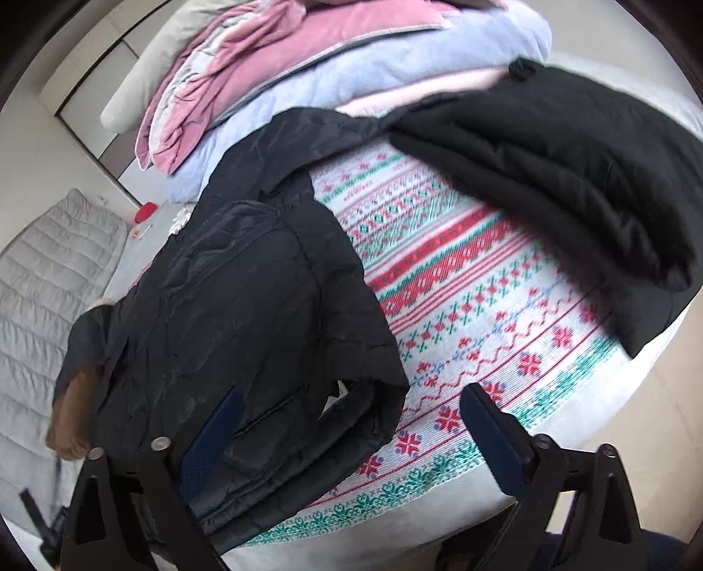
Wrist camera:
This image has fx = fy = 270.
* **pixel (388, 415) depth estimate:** 14.3 centimetres
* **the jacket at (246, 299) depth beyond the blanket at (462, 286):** 5.9 centimetres
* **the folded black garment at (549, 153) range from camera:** 12.4 centimetres
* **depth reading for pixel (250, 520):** 12.5 centimetres
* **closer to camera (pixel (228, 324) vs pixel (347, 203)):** Pixel (228, 324)
